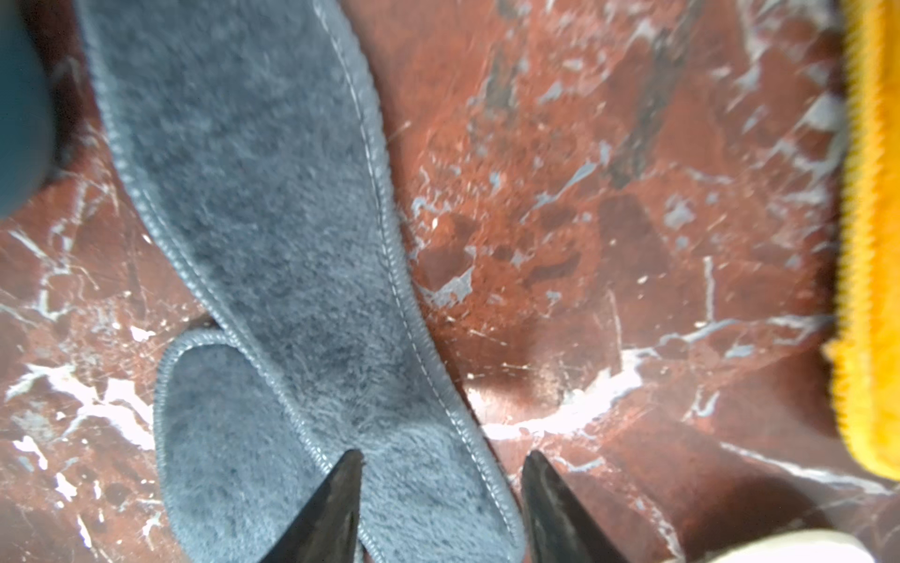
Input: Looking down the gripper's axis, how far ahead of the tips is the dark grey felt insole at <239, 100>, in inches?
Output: approximately 1.7 in
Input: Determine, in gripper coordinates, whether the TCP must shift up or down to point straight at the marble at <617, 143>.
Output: up
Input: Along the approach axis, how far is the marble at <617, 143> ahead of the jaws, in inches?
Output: approximately 1.4 in
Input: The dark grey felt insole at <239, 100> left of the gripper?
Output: yep
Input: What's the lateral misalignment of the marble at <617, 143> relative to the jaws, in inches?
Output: right by 2.0 in
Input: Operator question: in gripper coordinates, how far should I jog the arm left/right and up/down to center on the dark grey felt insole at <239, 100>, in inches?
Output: left by 2.4 in, up by 3.6 in
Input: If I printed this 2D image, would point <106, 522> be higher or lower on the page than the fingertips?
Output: lower
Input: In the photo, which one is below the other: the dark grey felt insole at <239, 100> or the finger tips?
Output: the finger tips
